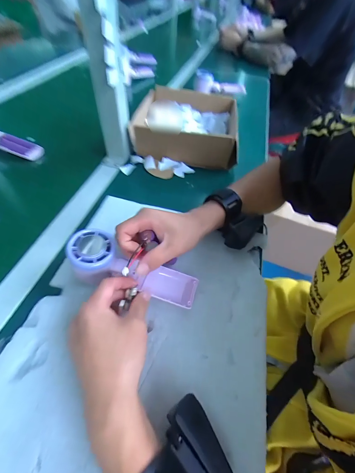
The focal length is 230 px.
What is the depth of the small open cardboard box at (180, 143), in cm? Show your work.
Edge pixels: (128, 128), (238, 128)
True size ≈ 25.3 cm
Size in the image = 238 − 128 = 110 px
Distance = focal length × true size / size in the image = 230 × 25.3 / 110 = 52.9 cm
